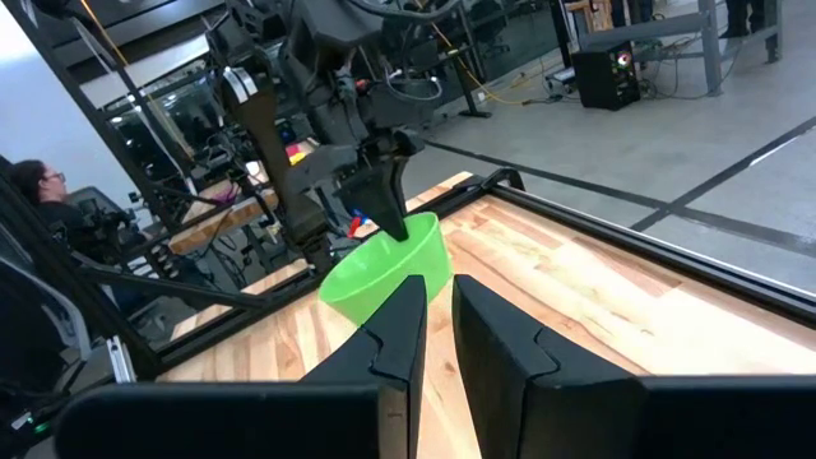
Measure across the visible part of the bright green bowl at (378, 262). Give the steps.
True size ≈ 11.3 cm
Edge pixels: (319, 291), (445, 251)
Size in the image = √((445 - 319)² + (291 - 251)²) = 132 px
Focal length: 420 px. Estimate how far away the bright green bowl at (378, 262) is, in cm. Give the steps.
Depth = focal length · true size / size in the image = 420 · 11.3 / 132 = 36.0 cm
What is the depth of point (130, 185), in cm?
204.7
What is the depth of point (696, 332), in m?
0.401
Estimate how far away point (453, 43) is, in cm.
457.5
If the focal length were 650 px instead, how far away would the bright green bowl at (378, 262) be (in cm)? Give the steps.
Depth = focal length · true size / size in the image = 650 · 11.3 / 132 = 55.6 cm
